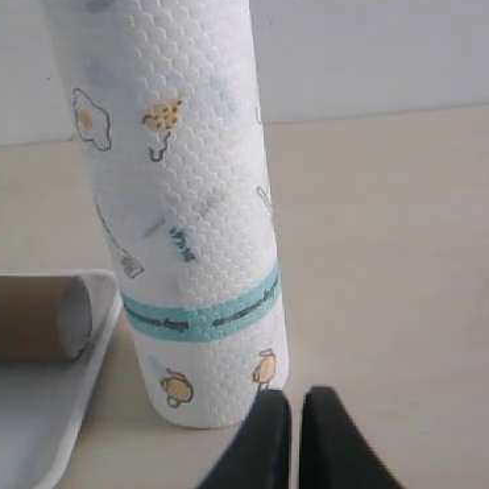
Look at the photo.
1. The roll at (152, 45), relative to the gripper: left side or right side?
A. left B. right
A. left
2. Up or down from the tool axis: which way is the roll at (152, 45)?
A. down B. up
B. up
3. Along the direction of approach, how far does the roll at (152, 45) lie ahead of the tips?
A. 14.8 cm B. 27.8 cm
A. 14.8 cm
